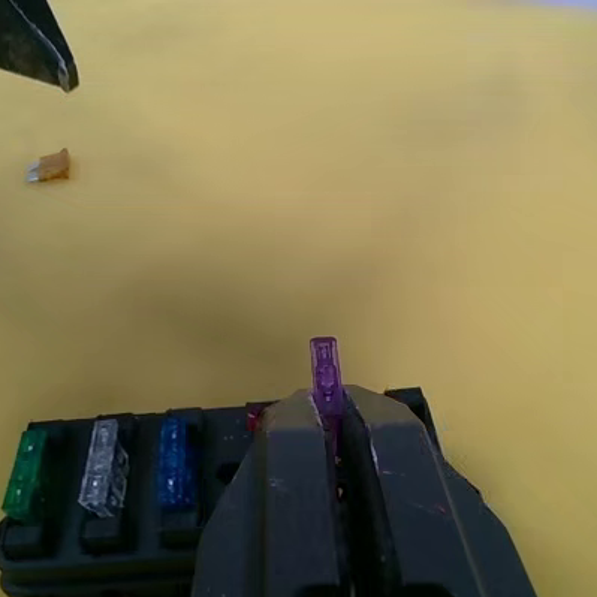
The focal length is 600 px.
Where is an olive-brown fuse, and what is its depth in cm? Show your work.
Pixel: (48, 166)
Opposite edges: (28, 169), (70, 163)
Apparent size = √((70 − 28)² + (169 − 163)²) = 42 px
Real size ≈ 1.9 cm
Distance from the camera = focal length × real size / apparent size = 600 × 1.9 / 42 = 27.1 cm
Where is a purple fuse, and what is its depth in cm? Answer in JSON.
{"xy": [323, 377], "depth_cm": 9.7}
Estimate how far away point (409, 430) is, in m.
0.076
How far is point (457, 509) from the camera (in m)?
0.066
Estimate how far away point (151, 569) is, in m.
0.122
